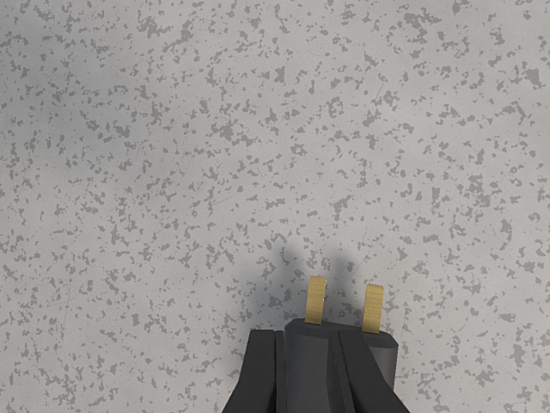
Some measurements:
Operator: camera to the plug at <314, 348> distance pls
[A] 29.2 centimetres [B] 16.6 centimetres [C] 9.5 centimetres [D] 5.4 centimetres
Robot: B
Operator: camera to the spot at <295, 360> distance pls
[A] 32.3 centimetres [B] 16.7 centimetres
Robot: B
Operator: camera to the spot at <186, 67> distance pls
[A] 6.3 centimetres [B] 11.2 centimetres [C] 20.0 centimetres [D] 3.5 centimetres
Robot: C
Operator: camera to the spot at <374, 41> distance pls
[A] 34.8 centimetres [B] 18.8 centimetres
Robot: B
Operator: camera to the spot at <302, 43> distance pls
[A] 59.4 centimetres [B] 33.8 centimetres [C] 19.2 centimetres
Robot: C
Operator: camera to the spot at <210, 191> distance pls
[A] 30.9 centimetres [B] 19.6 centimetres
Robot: B
